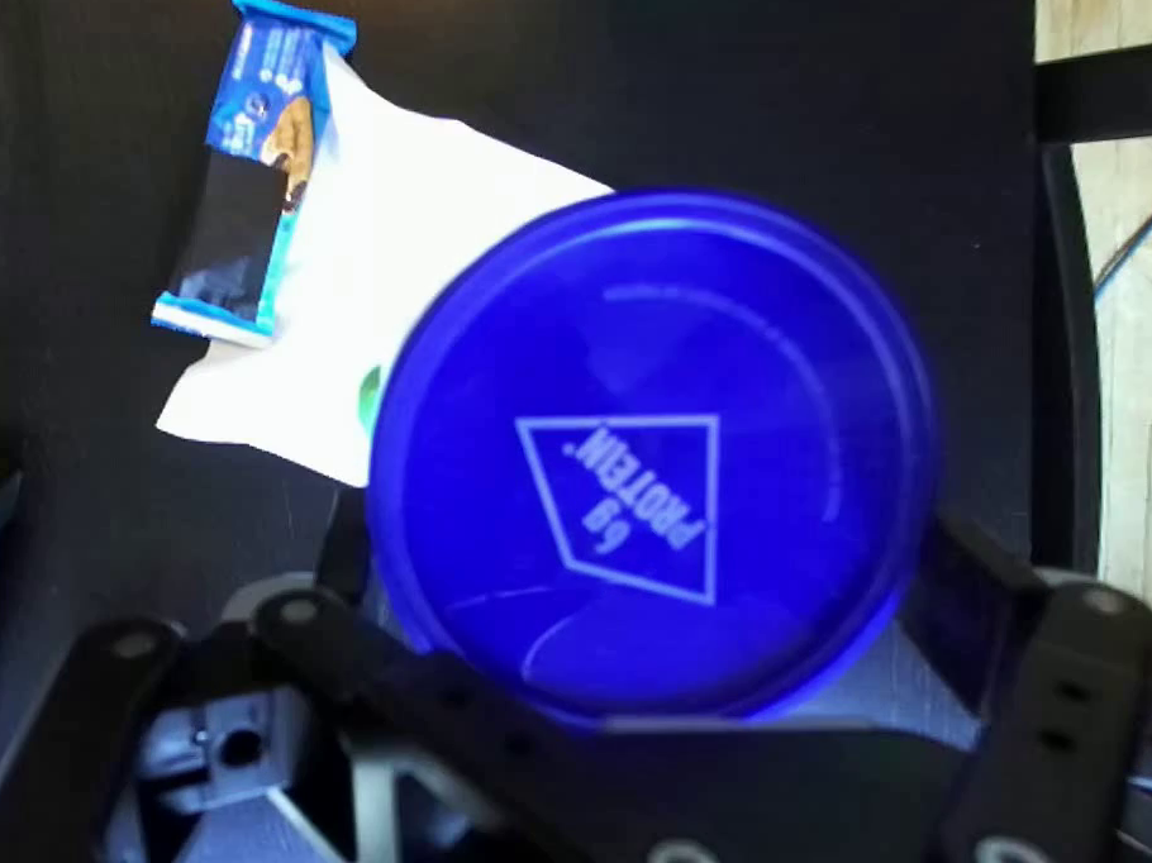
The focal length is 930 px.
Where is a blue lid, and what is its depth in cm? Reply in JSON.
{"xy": [653, 456], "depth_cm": 15.0}
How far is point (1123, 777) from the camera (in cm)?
8.2
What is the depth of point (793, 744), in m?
0.095
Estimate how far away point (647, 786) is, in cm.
7.8
